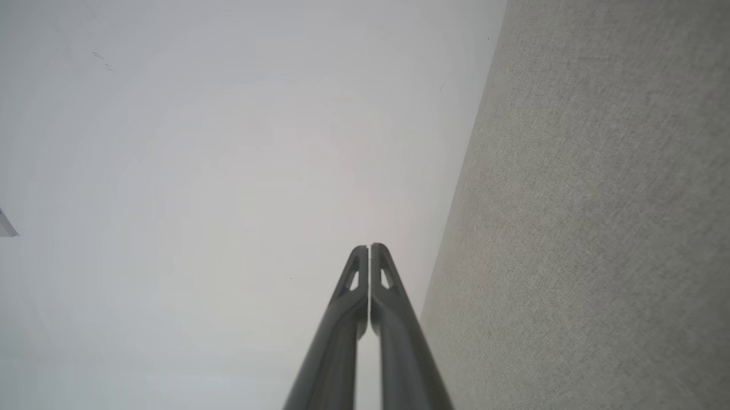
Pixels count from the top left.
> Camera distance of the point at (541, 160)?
That's 21.5 centimeters.
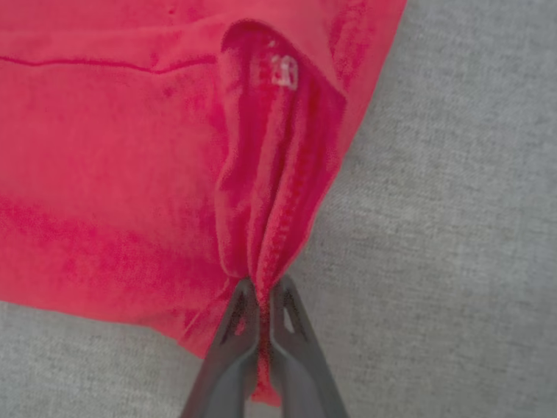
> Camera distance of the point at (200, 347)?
That's 10.8 centimeters.
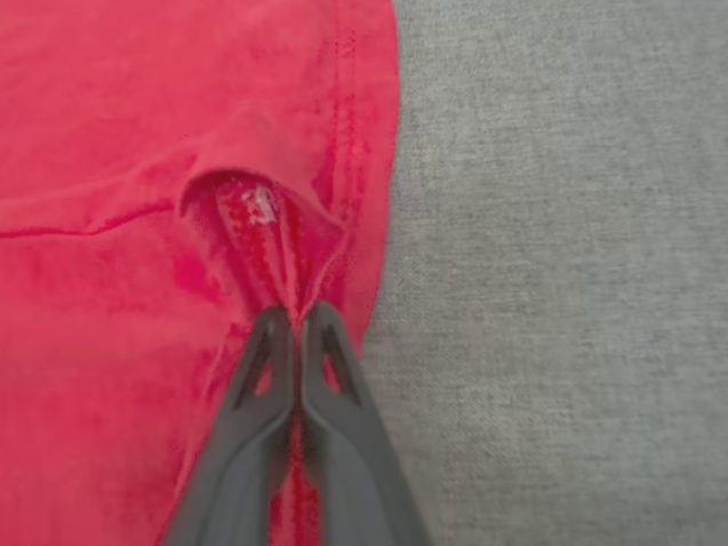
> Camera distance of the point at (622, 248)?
That's 14.1 centimeters.
